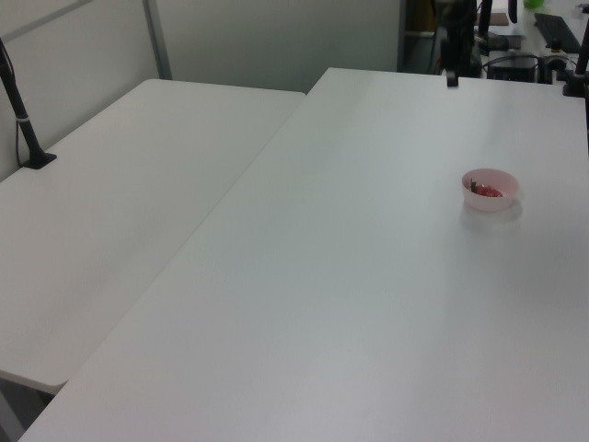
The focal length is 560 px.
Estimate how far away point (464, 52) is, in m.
1.159
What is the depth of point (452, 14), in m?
1.049
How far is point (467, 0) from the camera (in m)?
1.039
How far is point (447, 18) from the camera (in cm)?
105.9
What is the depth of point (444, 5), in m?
1.049
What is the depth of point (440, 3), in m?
1.059
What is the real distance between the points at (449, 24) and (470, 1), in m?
0.053
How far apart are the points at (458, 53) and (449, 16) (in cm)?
7.3
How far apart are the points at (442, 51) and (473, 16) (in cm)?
8.6
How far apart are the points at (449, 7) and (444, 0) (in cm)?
4.3
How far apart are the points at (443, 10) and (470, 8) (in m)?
0.050
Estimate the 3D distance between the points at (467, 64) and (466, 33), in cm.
8.4
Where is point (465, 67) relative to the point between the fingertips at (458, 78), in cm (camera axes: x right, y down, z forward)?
2.1, -3.0, 2.5
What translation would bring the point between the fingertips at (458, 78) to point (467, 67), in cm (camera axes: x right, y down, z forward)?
2.4, -2.9, 2.3
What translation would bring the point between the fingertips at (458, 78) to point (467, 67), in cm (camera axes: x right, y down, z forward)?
2.6, -2.9, 2.3
